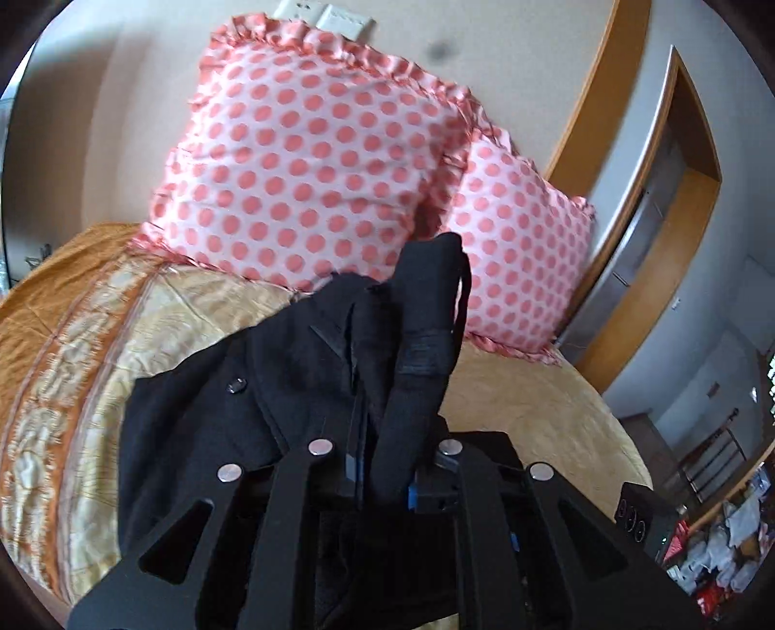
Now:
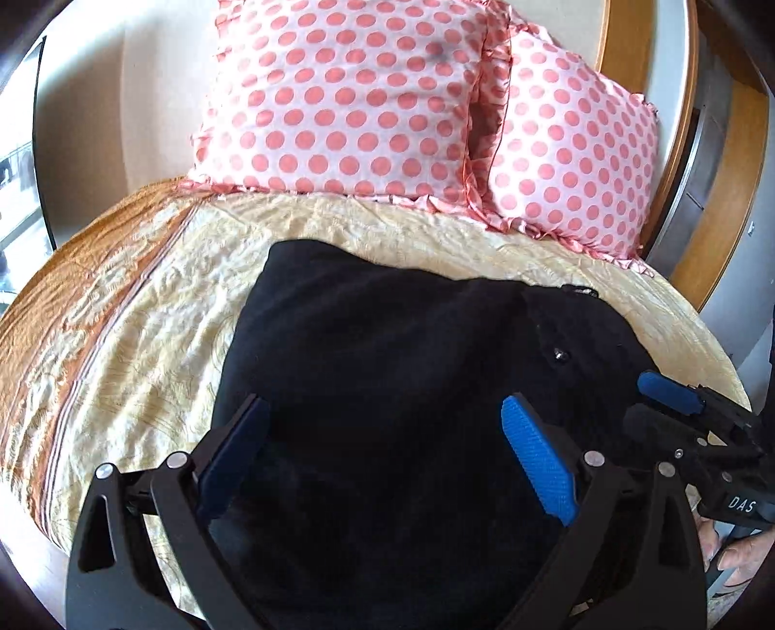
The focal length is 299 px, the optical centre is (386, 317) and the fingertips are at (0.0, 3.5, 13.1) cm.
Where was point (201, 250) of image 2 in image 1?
[160, 342]
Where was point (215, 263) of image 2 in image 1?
[175, 361]
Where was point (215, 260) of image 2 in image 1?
[175, 358]
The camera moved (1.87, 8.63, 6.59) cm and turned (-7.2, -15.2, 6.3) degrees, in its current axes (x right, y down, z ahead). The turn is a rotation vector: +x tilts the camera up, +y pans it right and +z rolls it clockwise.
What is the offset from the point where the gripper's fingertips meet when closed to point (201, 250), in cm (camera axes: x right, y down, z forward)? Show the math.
In image 1: (160, 342)
Lens distortion: too large to triangulate
Depth ~ 26.6 cm
Right of the camera ~ -19.7 cm
Down from the camera ~ -7.1 cm
Offset = (right, down, depth) - fingertips = (-19.7, -7.1, 26.6) - (0.0, 3.5, 13.1) = (-19.7, -10.6, 13.5) cm
Between the fingers? no
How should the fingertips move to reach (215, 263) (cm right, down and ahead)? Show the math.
In image 1: (175, 361)
Lens distortion: too large to triangulate
Depth ~ 25.2 cm
Right of the camera ~ -16.7 cm
Down from the camera ~ -5.2 cm
Offset = (right, down, depth) - fingertips = (-16.7, -5.2, 25.2) - (0.0, 3.5, 13.1) = (-16.7, -8.7, 12.1) cm
Between the fingers? no
